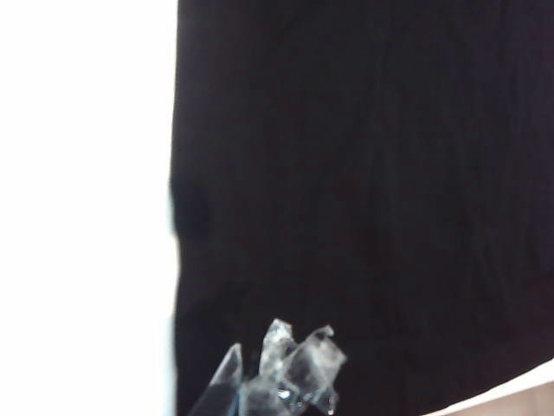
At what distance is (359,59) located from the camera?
0.232 metres

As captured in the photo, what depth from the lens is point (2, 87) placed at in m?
0.134

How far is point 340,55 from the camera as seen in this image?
225 mm

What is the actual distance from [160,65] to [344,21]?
4.58 inches

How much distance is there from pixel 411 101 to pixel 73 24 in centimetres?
19.3

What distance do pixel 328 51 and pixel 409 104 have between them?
67mm

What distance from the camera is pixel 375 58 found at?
0.237m

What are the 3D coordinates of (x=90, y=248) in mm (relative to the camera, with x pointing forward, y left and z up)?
(148, 73, -15)

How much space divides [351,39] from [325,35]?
0.018 meters

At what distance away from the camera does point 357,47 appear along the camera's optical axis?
23.1cm

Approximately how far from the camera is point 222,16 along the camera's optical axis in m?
0.183

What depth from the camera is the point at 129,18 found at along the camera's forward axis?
0.160 meters

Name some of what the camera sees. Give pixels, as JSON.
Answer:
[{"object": "black cloth", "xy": [363, 190]}]

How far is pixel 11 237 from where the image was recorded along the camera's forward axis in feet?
0.441

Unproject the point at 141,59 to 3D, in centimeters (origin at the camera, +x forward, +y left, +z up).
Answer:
(16.2, 5.9, 6.1)
